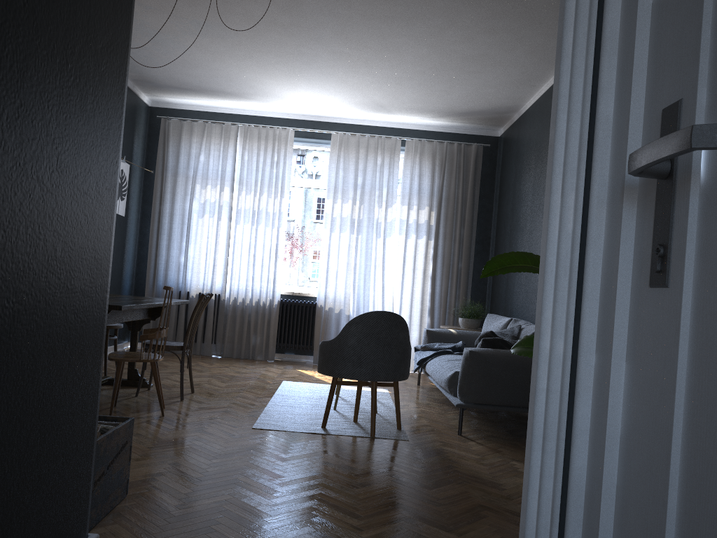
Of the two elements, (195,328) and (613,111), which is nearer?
(613,111)

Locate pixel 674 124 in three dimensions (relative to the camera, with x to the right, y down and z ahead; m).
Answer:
(0.35, -0.17, 0.69)

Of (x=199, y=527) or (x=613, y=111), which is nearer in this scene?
(x=613, y=111)

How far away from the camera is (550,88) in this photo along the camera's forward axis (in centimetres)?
576

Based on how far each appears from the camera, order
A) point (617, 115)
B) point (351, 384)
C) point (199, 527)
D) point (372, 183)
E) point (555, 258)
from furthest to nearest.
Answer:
point (372, 183), point (351, 384), point (199, 527), point (555, 258), point (617, 115)

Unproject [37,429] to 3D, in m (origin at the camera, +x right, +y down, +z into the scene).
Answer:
(-0.82, 0.39, 1.59)

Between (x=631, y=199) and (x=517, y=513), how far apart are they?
231 centimetres

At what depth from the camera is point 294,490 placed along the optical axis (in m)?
2.83

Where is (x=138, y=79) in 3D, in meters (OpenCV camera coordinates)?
(-2.38, -2.15, 6.71)

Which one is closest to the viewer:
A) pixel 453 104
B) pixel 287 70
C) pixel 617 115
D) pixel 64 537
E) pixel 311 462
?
pixel 617 115

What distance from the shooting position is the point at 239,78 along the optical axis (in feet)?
21.0

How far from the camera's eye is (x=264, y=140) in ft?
24.3

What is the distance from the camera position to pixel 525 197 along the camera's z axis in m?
6.28

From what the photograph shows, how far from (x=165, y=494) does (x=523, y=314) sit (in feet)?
13.8

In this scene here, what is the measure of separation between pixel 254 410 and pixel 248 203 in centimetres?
347

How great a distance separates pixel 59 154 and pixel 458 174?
6.25 m

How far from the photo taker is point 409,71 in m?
5.81

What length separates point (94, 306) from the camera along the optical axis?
189 centimetres

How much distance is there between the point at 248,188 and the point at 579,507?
270 inches

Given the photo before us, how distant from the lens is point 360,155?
7433mm

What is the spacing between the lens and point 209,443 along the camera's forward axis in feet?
11.5

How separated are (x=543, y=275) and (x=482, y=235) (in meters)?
6.89

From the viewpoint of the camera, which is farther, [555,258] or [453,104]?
[453,104]
